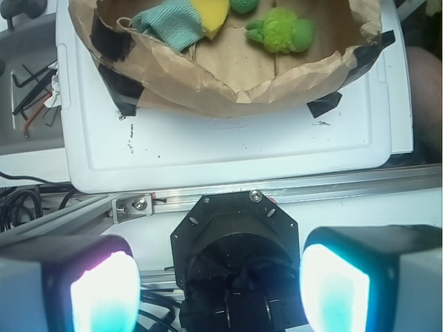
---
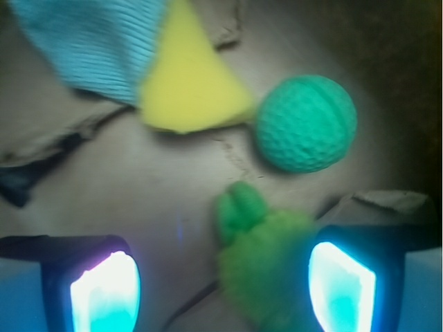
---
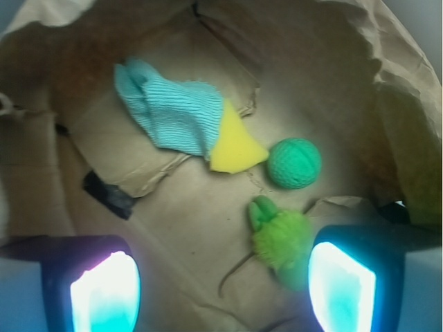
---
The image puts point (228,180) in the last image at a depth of 0.195 meters.
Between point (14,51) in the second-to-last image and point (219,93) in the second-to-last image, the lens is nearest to point (219,93) in the second-to-last image.
